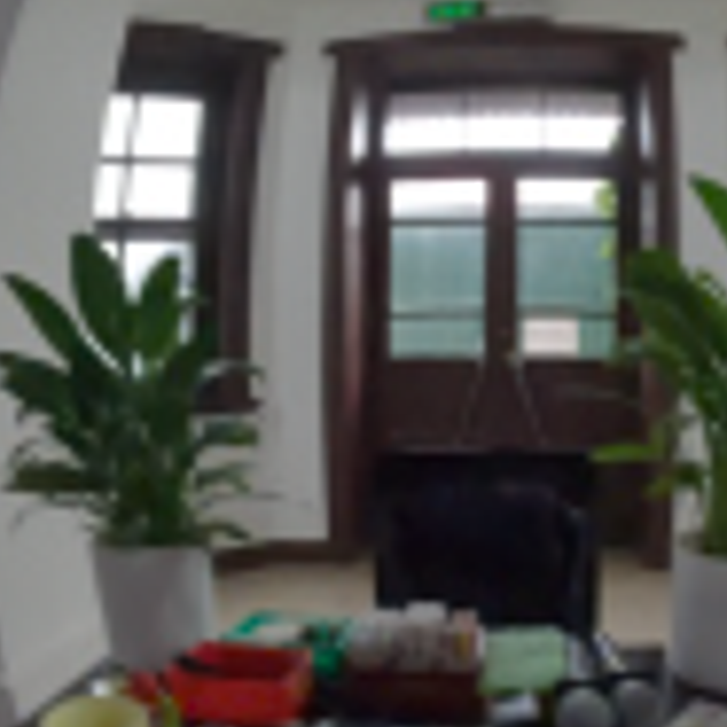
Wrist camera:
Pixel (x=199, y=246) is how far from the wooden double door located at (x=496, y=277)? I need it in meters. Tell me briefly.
Just about 1.78 m.
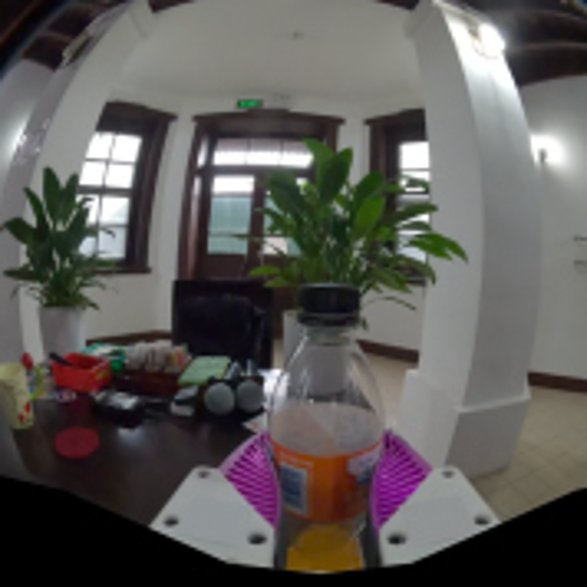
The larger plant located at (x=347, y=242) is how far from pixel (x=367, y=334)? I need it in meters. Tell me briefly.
Just about 3.07 m.
